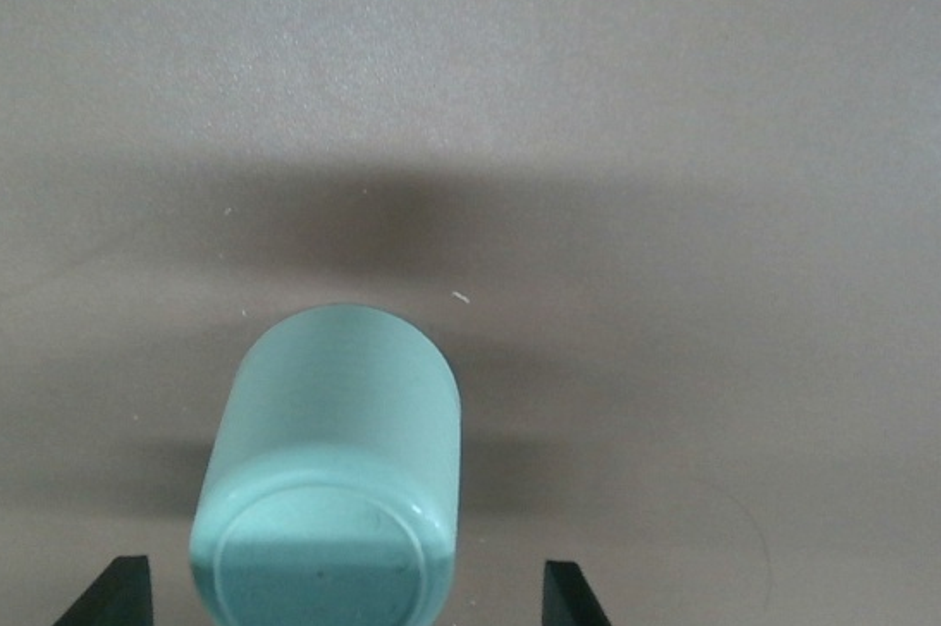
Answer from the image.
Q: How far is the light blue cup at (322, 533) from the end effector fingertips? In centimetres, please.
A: My estimate: 3.7 cm.
